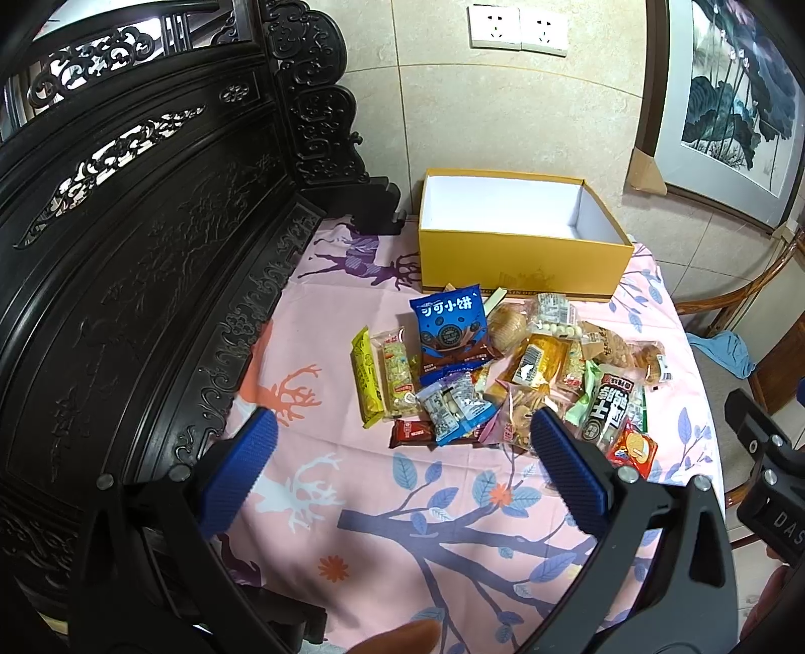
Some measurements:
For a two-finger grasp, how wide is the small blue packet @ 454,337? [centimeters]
roughly 8.1 cm
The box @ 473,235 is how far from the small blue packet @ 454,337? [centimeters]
approx 13.7 cm
